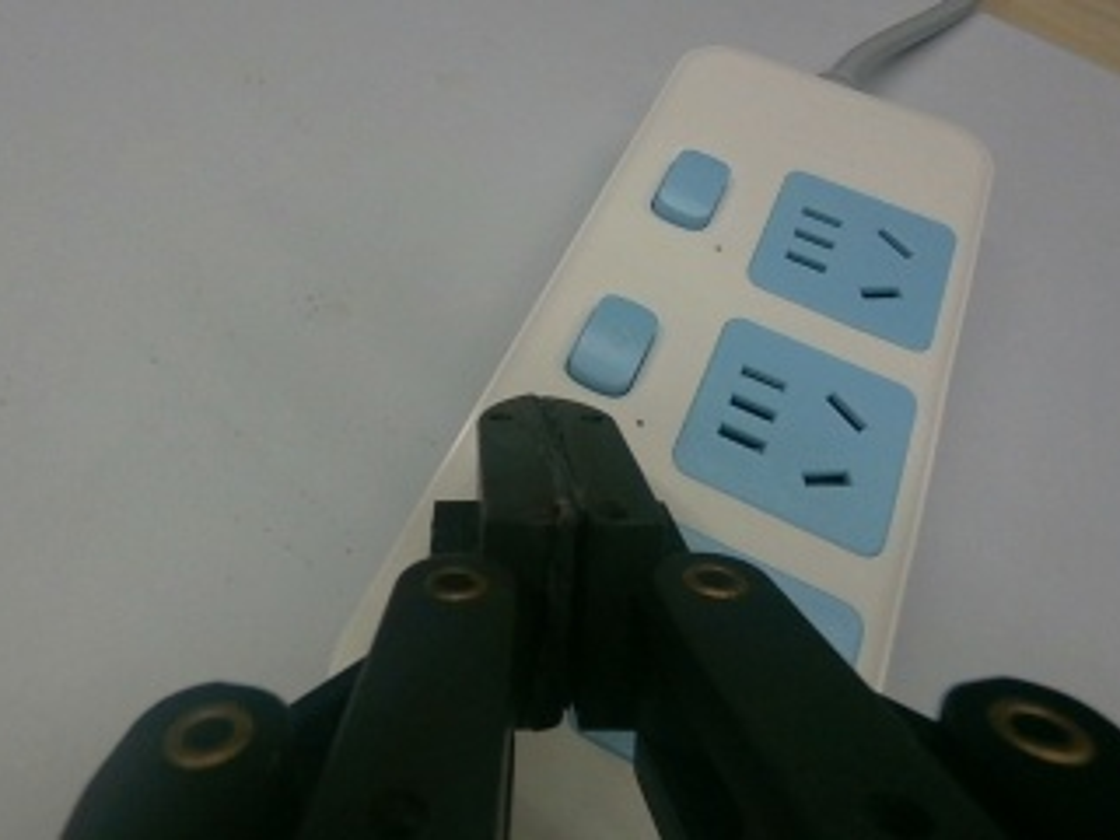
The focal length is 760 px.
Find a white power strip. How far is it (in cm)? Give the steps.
Pixel: (747, 313)
Edge pixels: (509, 351), (932, 451)
Span in the image = √((932 - 509)² + (451 - 351)²) = 435 px
True span ≈ 7.0 cm
Distance from the camera = focal length × true span / span in the image = 760 × 7.0 / 435 = 12.2 cm
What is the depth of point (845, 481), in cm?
11.8
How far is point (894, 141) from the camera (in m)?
0.157
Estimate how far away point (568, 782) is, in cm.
8.1
